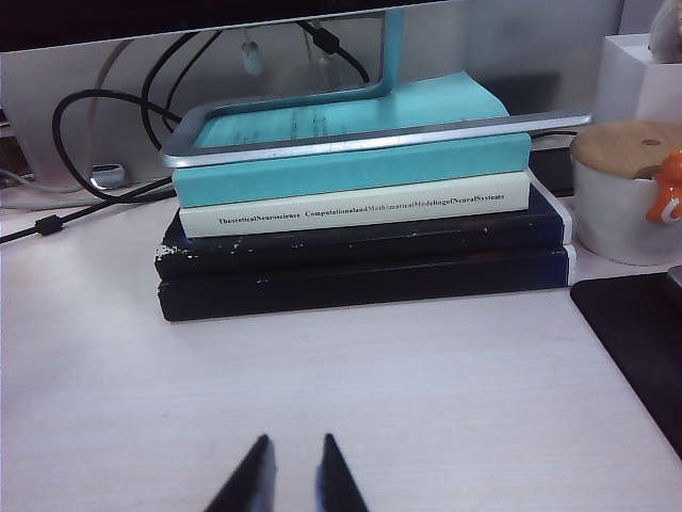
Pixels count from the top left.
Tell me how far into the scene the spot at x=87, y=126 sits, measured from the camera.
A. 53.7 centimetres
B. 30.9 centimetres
A.
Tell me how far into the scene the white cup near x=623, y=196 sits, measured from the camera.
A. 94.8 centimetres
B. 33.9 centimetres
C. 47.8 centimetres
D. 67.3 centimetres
B.
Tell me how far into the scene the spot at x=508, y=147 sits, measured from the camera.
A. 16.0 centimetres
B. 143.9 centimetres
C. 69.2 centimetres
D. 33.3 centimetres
D.
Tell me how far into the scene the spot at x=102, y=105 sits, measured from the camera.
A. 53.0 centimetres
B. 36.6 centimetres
A.
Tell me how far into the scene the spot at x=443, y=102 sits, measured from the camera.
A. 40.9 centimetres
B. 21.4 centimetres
A.
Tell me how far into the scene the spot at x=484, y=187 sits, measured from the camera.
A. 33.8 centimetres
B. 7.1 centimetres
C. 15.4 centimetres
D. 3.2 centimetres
A.
